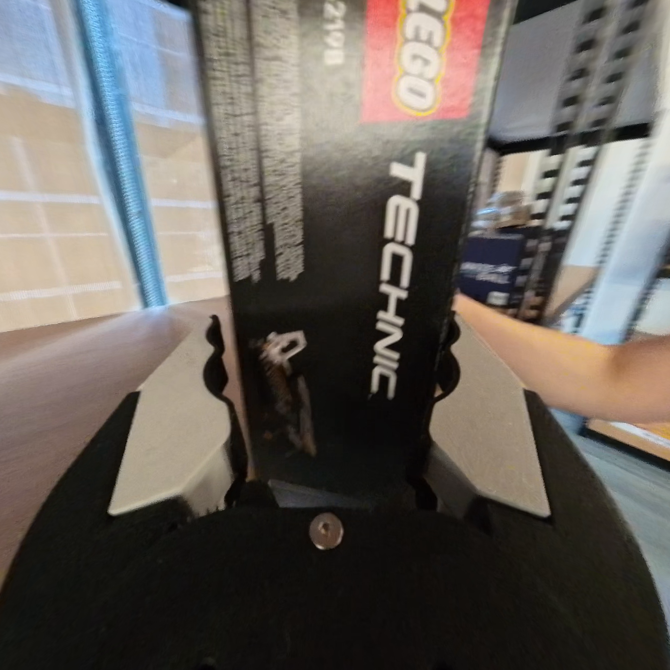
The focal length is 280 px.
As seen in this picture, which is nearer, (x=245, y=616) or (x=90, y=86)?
(x=245, y=616)

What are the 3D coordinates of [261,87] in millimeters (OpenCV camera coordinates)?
(-22, -74, 84)

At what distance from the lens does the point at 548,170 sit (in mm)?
433

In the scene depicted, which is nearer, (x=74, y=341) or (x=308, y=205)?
(x=308, y=205)

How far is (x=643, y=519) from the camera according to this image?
4.737 feet

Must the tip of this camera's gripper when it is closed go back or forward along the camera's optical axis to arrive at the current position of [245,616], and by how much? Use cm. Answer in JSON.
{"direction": "back", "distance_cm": 11.2}

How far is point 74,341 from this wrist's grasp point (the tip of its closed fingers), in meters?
0.533

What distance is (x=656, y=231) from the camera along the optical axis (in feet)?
6.281

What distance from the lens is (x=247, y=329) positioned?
0.114 meters

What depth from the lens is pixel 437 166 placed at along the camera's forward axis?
83mm

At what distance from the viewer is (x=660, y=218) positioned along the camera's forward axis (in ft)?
6.189

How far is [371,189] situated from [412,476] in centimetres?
11.8

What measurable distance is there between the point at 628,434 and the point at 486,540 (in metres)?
2.742

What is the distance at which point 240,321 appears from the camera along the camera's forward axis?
0.113 metres

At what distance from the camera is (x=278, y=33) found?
0.259ft

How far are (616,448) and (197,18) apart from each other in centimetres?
279.2

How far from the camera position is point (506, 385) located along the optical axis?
8.6 cm

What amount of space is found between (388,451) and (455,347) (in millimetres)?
56

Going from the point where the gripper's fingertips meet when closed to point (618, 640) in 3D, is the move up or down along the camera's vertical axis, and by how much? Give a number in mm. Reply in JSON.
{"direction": "down", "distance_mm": 59}

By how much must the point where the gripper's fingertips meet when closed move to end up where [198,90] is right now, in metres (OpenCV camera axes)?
(-0.284, -0.493, 0.431)

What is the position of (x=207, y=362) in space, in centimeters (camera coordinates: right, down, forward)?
(-4.4, 0.9, 9.7)

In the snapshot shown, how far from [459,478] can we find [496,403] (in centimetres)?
2.8

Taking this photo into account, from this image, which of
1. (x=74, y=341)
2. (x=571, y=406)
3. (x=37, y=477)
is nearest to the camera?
(x=37, y=477)

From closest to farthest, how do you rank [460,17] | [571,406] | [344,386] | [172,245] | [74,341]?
[460,17]
[344,386]
[571,406]
[74,341]
[172,245]

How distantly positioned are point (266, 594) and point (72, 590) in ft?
0.110

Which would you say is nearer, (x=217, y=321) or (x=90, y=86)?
(x=217, y=321)

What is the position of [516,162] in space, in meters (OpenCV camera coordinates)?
(1.112, -1.059, 1.721)
